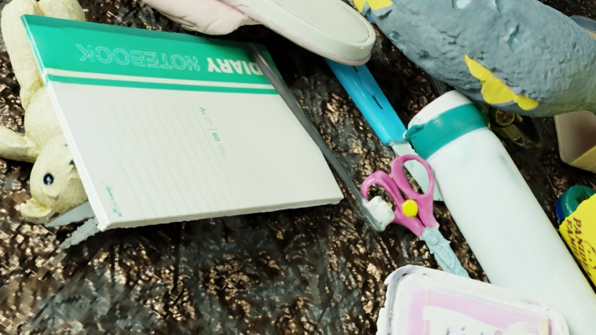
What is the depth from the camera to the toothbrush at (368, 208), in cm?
55.6
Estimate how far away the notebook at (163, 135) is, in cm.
48.9
